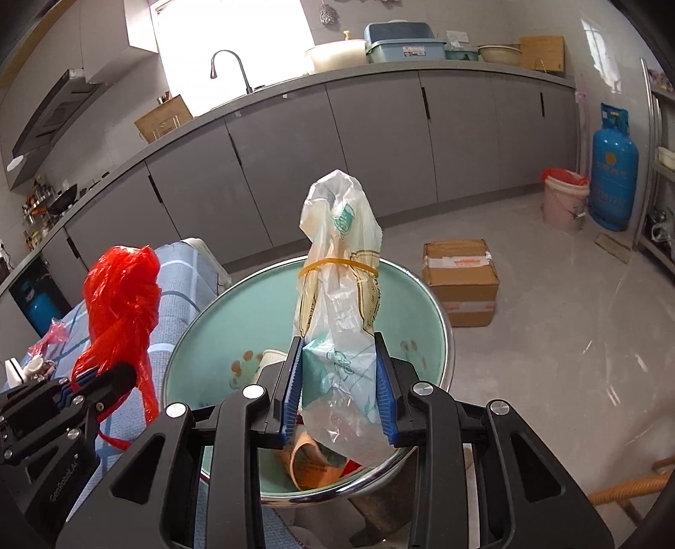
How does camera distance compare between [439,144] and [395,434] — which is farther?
[439,144]

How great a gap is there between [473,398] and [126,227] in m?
1.61

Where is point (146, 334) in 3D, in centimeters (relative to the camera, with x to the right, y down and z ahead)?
(-11.8, 3.6, 13.0)

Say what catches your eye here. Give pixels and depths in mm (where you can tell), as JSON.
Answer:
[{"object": "basin", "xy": [253, 313], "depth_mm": 258}, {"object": "pale bag", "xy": [337, 304], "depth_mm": 115}, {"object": "taped cardboard box", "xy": [460, 280], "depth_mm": 625}, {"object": "orange paper cup", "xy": [312, 460], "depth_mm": 156}, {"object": "blue gas cylinder", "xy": [609, 169]}, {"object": "small white box", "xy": [14, 371]}]

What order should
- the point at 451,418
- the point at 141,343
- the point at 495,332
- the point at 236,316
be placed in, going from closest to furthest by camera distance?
the point at 451,418 → the point at 141,343 → the point at 236,316 → the point at 495,332

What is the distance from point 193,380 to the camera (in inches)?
7.56

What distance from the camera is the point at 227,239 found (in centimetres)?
116.4

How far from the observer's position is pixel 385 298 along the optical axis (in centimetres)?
23.9

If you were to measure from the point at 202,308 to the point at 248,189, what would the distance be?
857 millimetres

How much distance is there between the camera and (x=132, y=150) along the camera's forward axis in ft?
4.01

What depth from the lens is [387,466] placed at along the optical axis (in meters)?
0.09

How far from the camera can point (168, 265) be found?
36.1 centimetres

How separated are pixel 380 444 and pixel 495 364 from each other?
2.140 feet

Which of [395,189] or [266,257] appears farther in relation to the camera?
[266,257]

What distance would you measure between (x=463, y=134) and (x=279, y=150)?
852 mm

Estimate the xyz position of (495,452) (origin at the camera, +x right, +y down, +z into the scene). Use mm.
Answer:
(44, 48, 48)

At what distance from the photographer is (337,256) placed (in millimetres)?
127

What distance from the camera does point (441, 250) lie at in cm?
74.3
